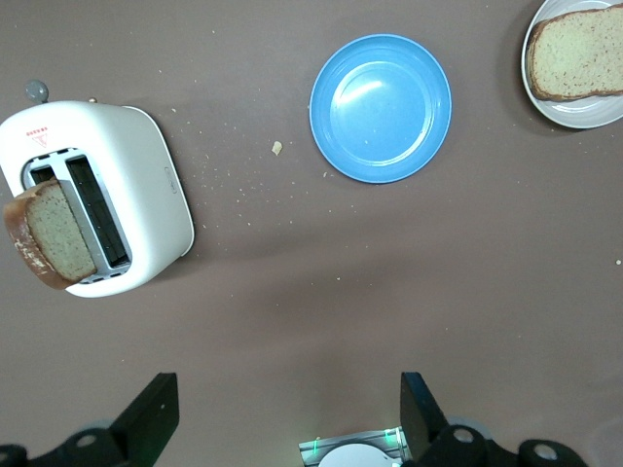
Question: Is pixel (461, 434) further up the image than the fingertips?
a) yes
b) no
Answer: b) no

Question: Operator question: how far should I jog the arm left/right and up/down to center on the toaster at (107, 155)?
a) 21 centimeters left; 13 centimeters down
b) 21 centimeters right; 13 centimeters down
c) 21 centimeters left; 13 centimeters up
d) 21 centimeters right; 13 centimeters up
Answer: c) 21 centimeters left; 13 centimeters up

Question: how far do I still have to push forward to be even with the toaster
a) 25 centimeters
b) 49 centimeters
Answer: a) 25 centimeters

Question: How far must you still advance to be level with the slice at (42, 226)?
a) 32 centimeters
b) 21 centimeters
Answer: b) 21 centimeters

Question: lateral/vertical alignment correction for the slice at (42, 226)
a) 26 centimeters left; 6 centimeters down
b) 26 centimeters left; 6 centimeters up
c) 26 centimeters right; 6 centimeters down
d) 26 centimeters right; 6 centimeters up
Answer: b) 26 centimeters left; 6 centimeters up

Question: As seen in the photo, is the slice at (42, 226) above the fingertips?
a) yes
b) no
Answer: a) yes

